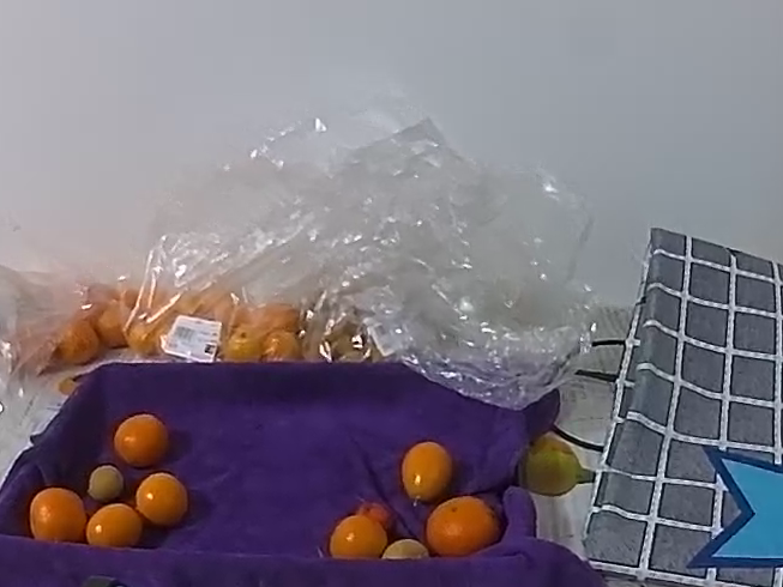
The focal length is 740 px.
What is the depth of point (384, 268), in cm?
59.6
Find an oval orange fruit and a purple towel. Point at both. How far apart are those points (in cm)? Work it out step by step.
Oval orange fruit: at (459, 528), depth ≈ 41.0 cm
Purple towel: at (273, 447), depth ≈ 51.8 cm
Difference in the image plane ≈ 13.7 cm
Depth difference = 51.8 - 41.0 = 10.8 cm
Total distance = √(difference in the image plane² + depth difference²) = √(13.7² + 10.8²) = 17.4 cm
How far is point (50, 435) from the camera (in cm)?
46.5
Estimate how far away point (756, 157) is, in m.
0.662
